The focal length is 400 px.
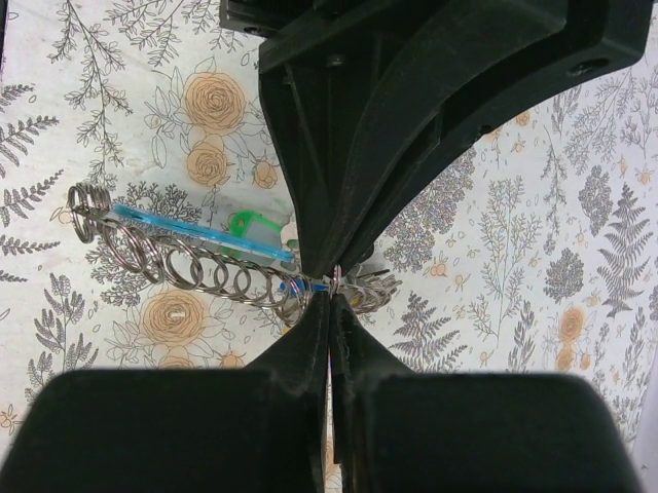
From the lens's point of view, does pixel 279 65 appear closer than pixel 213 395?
No

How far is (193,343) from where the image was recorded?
279 millimetres

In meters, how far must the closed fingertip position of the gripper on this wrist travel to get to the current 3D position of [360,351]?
0.061

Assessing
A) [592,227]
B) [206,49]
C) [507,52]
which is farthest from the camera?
[592,227]

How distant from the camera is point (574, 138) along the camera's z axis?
40.2 centimetres

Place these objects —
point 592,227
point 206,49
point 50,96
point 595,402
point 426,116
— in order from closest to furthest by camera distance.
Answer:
point 595,402, point 426,116, point 50,96, point 206,49, point 592,227

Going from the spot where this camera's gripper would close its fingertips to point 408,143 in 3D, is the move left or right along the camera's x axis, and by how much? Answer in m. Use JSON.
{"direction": "right", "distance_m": 0.022}

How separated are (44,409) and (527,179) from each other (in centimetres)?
41.8

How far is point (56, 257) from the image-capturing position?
0.238 m

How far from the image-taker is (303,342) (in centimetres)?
9.4

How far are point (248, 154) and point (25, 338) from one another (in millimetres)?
177

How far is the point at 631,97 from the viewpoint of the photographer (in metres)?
0.429

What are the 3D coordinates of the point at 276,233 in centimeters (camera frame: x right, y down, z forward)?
(-4.1, -1.3, 29.1)

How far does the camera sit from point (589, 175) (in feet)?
1.375

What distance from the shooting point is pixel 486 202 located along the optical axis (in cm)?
36.7

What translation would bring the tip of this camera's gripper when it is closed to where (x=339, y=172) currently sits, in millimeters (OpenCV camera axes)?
(3, -44, -19)

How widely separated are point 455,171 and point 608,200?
0.705ft

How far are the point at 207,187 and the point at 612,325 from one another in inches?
18.92

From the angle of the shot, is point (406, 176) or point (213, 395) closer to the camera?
point (213, 395)

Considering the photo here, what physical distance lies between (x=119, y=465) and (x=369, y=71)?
0.352 ft

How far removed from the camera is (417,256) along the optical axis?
0.344 meters

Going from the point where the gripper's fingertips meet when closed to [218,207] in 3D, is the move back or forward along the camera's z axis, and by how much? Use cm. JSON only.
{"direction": "forward", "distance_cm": 12.3}

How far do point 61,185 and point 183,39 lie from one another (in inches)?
4.56

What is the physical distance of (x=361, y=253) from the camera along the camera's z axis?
0.497ft

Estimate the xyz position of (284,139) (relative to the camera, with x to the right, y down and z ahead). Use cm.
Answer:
(-1.8, -4.1, 14.9)

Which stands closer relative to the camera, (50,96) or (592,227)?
(50,96)

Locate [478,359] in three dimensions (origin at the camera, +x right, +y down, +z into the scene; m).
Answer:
(0.142, 0.106, 0.391)
